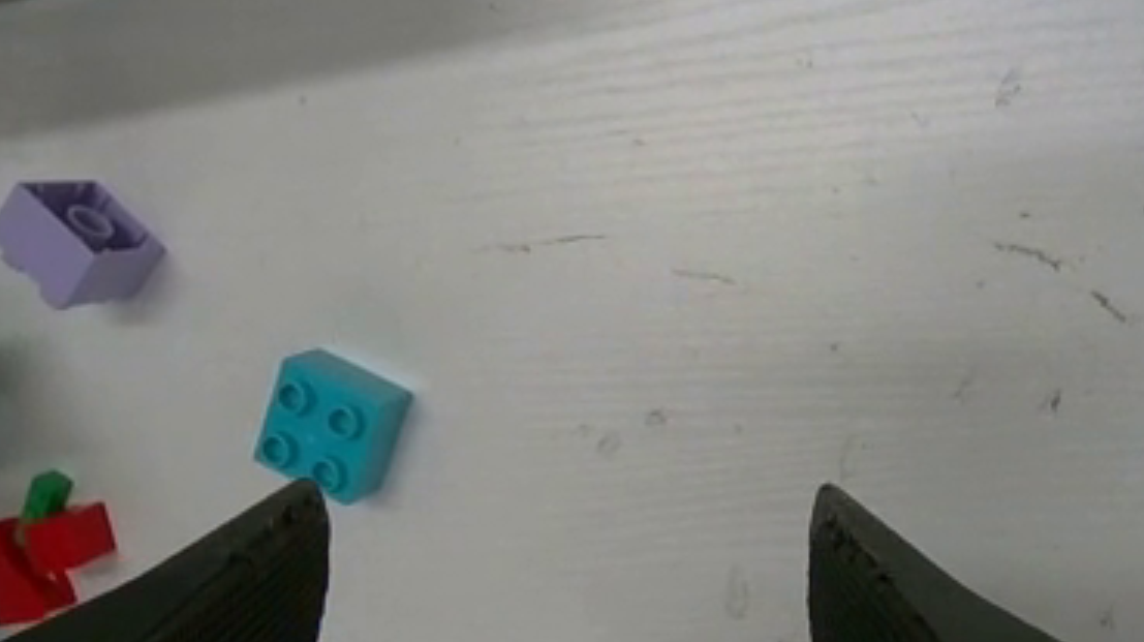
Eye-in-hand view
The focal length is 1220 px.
Prompt: Which way would a fan aimed from the purple lego at 66,234 at the light blue brick at 336,417 push the air, right or left as seen by the camera?
[A] right [B] left
Response: [A]

Prompt: Would the purple lego at 66,234 have to move rightward in the picture to reach its centre?
[A] no [B] yes
Response: [B]

Prompt: Would the light blue brick at 336,417 be in the half of this photo touching the neighbouring image if the neighbour went on the left?
[A] yes [B] no
Response: [A]

